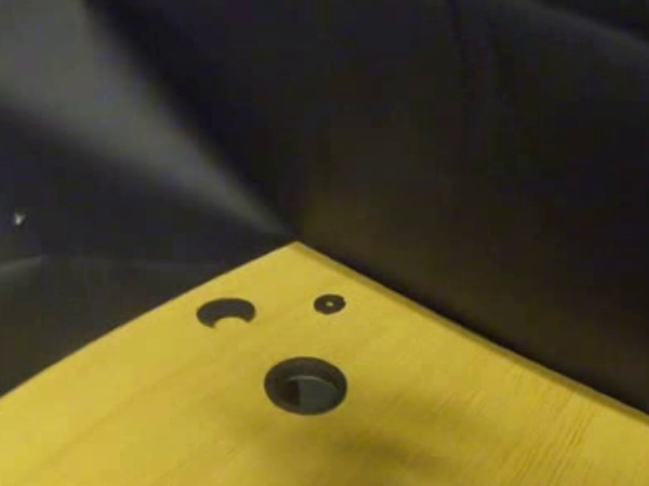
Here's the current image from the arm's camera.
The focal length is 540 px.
[request] Is it the case that the spot at pixel (237, 212) lies farther from the camera than the spot at pixel (375, 483)?
[reply] yes
[request] how far away is the spot at pixel (600, 13) from the camera in this shot
Use cm. Roughly is fine. Use a full sentence.
[reply] The camera depth at the spot at pixel (600, 13) is 18 centimetres.
[request] Please compute the straight-line distance between the counter seen at (140, 473) and the spot at pixel (237, 212). Use cm. Roughly is fine. Use a full sentence.
[reply] The straight-line distance between the counter seen at (140, 473) and the spot at pixel (237, 212) is 30 centimetres.
[request] How far does the camera sit from the counter seen at (140, 473) in cm? Roughly is fine. Tell me briefly.
[reply] The counter seen at (140, 473) sits 27 centimetres from the camera.
[request] How far off is the spot at pixel (196, 207) from whoever took this picture in cm? Roughly is fine. Use a full sentence.
[reply] The spot at pixel (196, 207) appears at a camera distance of 52 centimetres.
[request] What depth does the camera see the spot at pixel (460, 370) at in cm? Roughly is fine. Use a full sentence.
[reply] The spot at pixel (460, 370) appears at a camera distance of 35 centimetres.
[request] Distance of the spot at pixel (151, 153) relative to the spot at pixel (375, 483) in cm? Roughly is fine. Use a full sentence.
[reply] From the spot at pixel (375, 483) to the spot at pixel (151, 153) it is 40 centimetres.
